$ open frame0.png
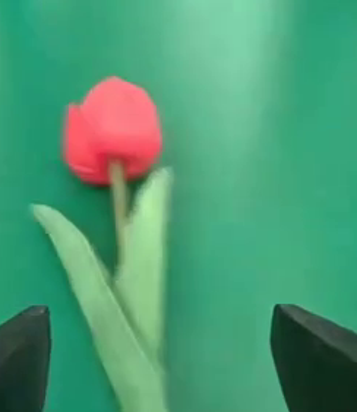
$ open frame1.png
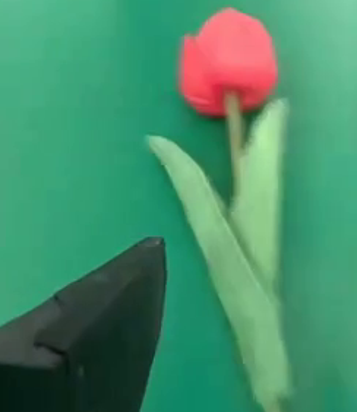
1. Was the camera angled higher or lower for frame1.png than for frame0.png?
Lower
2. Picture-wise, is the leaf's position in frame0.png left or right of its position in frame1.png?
Left
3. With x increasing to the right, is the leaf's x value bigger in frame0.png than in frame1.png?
No
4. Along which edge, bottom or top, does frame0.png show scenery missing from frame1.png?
Top
